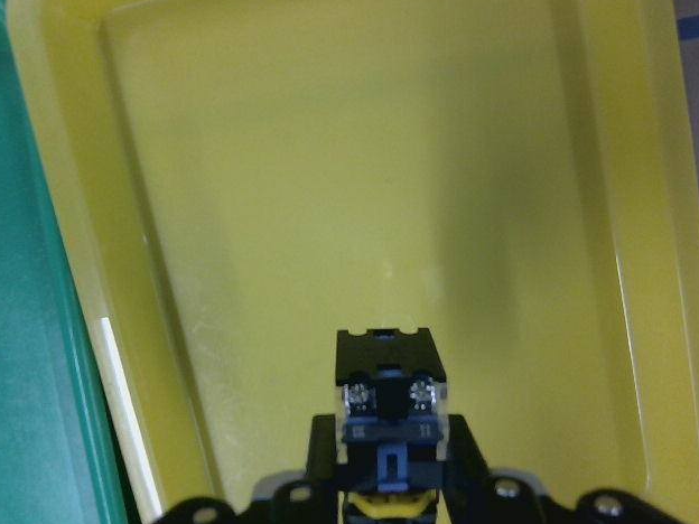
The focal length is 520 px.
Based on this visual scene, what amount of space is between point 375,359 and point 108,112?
0.164 metres

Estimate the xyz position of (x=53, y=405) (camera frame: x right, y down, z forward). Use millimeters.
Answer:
(-136, 66, 238)

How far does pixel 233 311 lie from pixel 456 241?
102 millimetres

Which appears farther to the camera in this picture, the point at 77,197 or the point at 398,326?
the point at 398,326

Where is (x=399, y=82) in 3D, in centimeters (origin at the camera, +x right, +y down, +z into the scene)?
(2.1, -7.6, 22.0)

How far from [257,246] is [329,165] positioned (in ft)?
0.154

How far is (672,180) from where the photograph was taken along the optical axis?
206 mm

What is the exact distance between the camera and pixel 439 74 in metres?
0.219

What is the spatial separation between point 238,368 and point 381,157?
4.36 inches

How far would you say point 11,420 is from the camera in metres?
0.240

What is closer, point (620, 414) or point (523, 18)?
point (523, 18)

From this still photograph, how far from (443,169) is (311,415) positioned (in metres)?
0.122

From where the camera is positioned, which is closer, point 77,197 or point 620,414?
point 77,197

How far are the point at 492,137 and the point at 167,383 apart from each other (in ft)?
0.574

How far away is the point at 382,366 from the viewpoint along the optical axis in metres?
0.133

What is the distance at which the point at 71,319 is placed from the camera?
23.0 centimetres

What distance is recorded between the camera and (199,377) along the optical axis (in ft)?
0.749

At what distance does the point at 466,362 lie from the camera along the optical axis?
0.771 ft

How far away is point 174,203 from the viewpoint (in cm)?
22.5

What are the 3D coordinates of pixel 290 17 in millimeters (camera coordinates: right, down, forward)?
(-25, -102, 217)

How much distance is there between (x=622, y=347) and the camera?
0.234 m
